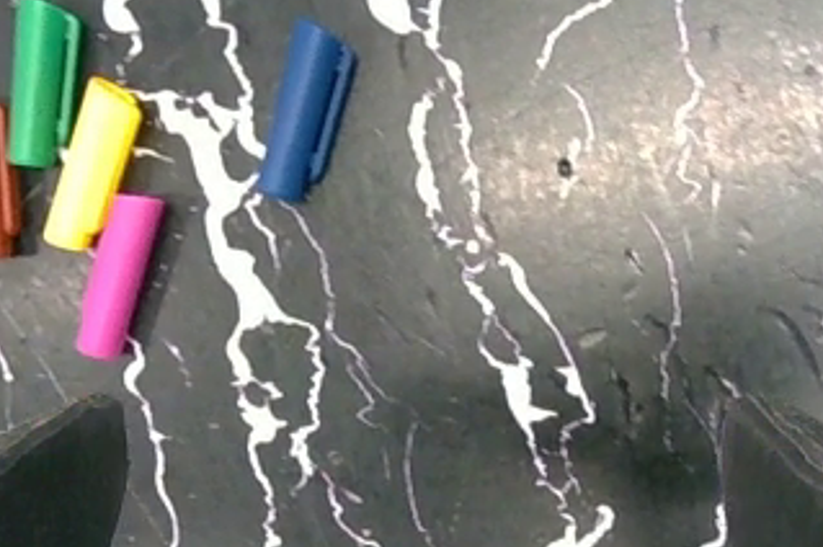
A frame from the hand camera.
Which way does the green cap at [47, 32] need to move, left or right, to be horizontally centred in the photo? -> right
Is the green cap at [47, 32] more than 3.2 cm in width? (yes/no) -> No.
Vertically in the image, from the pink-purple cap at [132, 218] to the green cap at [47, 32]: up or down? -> up
